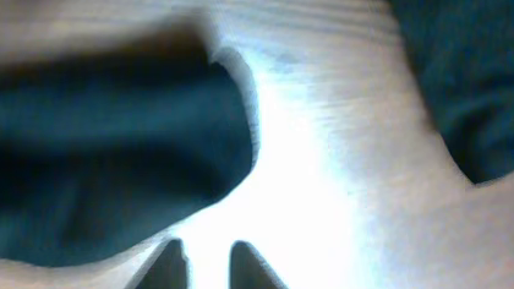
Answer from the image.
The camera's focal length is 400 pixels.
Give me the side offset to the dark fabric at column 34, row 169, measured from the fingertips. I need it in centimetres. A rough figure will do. 6 centimetres to the left, more or less.
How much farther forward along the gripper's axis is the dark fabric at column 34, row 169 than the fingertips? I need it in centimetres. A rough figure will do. Still 4 centimetres.
